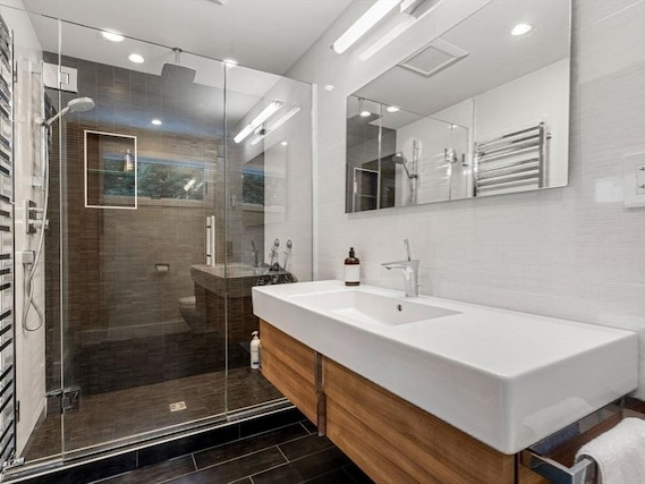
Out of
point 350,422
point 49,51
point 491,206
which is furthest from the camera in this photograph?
point 49,51

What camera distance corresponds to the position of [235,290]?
229cm

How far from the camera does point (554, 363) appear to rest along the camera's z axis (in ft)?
2.11

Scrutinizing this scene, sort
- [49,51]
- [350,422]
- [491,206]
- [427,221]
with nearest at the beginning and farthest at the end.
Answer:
[350,422] → [491,206] → [427,221] → [49,51]

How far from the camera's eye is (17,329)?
1.57 meters

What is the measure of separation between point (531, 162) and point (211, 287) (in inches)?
77.5

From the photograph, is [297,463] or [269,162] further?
[269,162]

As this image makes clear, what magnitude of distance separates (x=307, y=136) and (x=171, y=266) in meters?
1.29

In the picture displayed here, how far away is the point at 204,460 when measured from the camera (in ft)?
5.43

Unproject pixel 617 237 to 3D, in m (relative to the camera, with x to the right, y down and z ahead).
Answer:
(0.75, -0.01, 0.87)

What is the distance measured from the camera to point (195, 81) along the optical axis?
2.19m

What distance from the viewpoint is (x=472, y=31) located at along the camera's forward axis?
123cm

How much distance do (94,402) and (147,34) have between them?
2.29 metres

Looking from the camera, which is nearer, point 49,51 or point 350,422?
point 350,422

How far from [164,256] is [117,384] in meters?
0.85

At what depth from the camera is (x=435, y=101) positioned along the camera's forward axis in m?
1.37

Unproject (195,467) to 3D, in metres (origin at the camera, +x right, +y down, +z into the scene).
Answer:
(-0.63, 1.11, 1.60)

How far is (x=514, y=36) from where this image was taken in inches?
43.7

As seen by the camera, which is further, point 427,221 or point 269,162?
point 269,162

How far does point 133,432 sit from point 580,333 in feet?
6.75

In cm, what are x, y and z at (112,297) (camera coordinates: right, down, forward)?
(-135, 36, 209)

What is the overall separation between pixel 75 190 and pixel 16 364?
98cm

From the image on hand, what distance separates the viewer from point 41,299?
5.83ft
